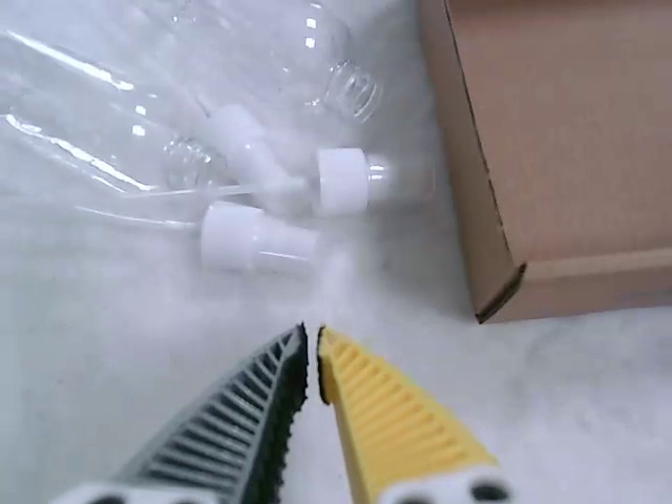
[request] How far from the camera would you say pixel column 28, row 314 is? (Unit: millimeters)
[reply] It's roughly 161 mm from the lens.
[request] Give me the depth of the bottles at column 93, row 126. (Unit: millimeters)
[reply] Approximately 181 mm.
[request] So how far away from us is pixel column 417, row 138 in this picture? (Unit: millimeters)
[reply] Roughly 177 mm from the viewpoint.
